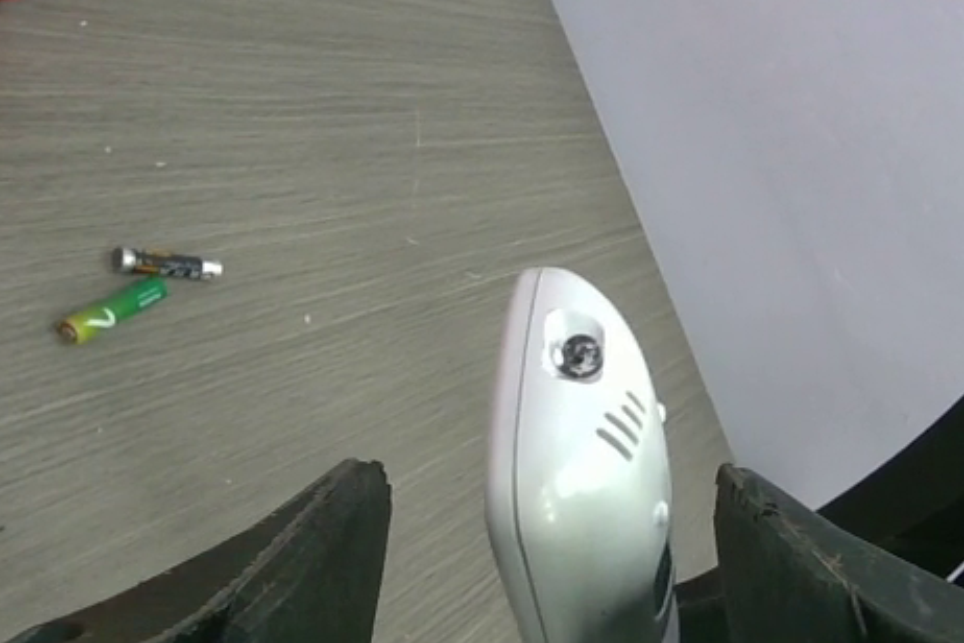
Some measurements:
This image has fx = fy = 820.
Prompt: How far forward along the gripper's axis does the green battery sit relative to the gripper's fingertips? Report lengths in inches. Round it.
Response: 6 in.

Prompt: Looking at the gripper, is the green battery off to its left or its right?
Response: Left.

